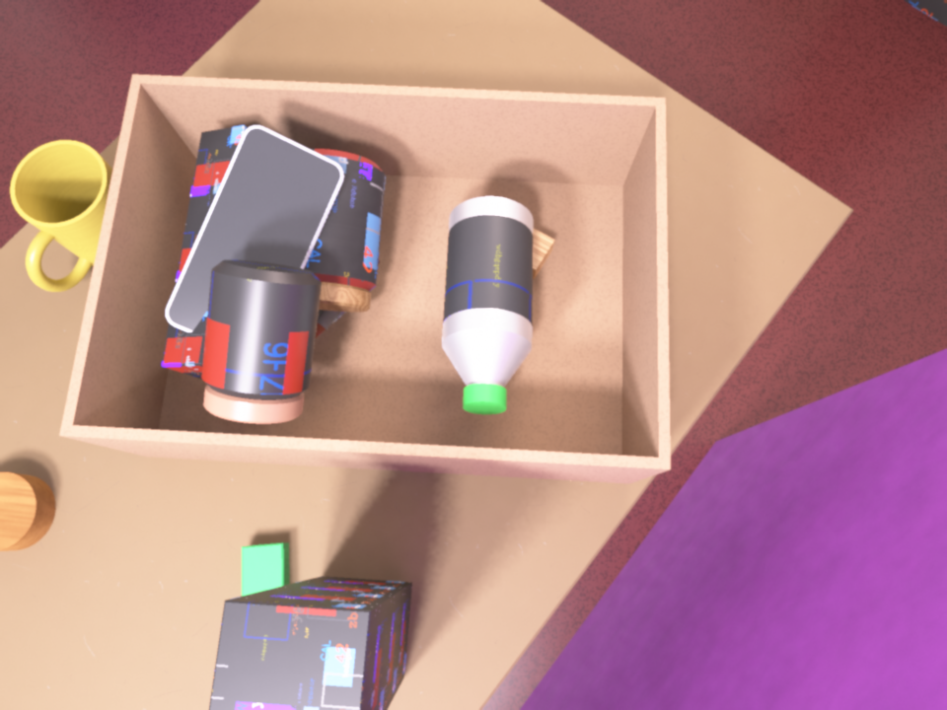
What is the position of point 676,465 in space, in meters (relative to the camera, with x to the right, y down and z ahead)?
(0.386, 0.211, 1.346)

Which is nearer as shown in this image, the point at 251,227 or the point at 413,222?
the point at 251,227

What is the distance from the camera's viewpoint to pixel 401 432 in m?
0.558

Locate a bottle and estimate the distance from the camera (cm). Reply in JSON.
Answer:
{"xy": [488, 298], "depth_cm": 48.3}

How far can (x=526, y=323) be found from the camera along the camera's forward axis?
492 mm

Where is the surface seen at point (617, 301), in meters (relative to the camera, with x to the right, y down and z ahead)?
(0.119, -0.044, 0.583)

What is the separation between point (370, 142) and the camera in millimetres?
564

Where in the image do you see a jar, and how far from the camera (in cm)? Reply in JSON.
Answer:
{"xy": [259, 340], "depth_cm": 42.2}

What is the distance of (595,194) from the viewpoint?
0.607 m

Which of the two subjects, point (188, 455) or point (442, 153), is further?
point (442, 153)

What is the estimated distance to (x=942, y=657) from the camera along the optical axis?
393 millimetres

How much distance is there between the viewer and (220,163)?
0.511m

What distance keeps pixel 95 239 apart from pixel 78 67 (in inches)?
51.96

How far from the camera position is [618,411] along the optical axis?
560 millimetres

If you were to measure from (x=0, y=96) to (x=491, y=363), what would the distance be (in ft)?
5.305

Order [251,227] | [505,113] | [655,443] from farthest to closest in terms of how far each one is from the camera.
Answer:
[505,113] → [251,227] → [655,443]

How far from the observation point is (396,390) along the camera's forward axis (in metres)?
0.566

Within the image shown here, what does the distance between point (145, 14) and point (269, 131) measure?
1.431 m

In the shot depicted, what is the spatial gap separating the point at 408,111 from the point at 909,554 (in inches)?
18.72
